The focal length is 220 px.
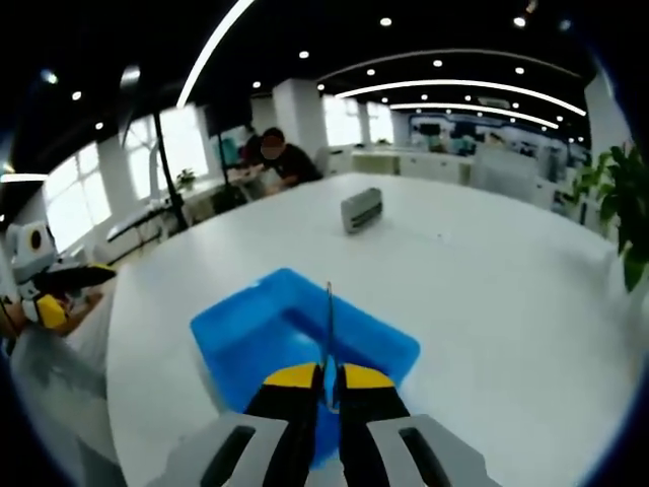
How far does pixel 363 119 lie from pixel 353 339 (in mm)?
6191

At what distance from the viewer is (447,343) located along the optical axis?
0.591 ft

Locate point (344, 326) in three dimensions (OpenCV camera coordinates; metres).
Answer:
(0.015, 0.060, 0.184)

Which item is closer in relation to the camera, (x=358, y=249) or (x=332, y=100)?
(x=358, y=249)

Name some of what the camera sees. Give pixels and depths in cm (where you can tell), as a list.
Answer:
- grey block [360,208]: 40.2 cm
- container [255,325]: 22.3 cm
- tweezers [330,319]

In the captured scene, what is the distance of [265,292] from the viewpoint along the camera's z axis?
0.739ft

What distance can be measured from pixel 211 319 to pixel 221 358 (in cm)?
4.5

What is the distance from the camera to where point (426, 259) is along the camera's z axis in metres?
0.31

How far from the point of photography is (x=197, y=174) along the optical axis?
10.485 ft

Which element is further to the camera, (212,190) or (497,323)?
(212,190)

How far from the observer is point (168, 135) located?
8.306 ft

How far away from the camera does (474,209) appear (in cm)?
48.8

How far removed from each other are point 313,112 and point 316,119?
156 millimetres

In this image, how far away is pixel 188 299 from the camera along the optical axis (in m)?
0.29

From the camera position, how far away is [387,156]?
269.4cm

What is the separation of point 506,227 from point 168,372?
2.219ft

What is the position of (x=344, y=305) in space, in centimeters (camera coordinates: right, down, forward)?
(1.4, 3.9, 17.6)

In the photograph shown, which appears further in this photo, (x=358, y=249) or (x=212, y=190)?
(x=212, y=190)
